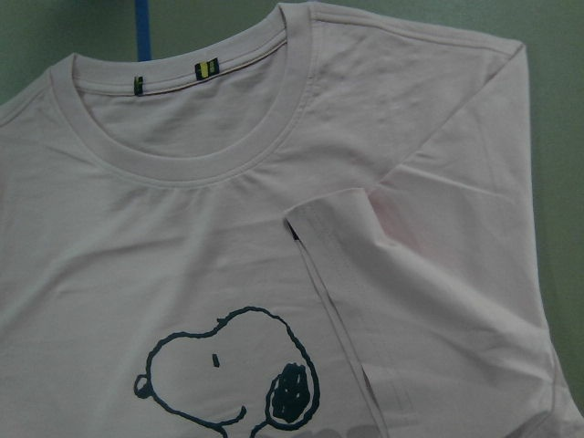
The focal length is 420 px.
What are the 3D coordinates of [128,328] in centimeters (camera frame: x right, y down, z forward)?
(-11.1, 7.5, 28.5)

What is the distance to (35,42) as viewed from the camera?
0.315 m

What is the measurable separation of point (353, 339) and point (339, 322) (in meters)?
0.013

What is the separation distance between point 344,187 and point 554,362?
0.154 meters

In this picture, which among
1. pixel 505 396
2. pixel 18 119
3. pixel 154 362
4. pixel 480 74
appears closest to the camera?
pixel 505 396

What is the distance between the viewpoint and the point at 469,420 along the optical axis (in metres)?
0.241

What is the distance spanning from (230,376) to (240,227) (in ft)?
0.314

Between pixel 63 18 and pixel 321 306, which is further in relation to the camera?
pixel 63 18

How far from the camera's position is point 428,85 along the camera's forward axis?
26.5 centimetres

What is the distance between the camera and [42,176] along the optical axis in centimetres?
30.6

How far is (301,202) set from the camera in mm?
273

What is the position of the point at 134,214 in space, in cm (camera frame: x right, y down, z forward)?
(-11.0, -0.2, 29.2)

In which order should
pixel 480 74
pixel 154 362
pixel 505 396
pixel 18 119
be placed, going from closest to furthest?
1. pixel 505 396
2. pixel 480 74
3. pixel 154 362
4. pixel 18 119

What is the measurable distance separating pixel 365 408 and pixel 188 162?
19.4 centimetres

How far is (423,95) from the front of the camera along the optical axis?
26.5 cm

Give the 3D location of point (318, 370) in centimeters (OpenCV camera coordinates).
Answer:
(1.5, 9.5, 26.2)

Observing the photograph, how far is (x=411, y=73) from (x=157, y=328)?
0.769 ft

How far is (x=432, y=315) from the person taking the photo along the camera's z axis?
0.250m

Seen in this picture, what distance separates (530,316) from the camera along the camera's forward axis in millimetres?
241

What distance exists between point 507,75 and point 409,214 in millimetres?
104

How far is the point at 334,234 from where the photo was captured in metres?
0.266

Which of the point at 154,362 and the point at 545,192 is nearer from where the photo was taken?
the point at 545,192
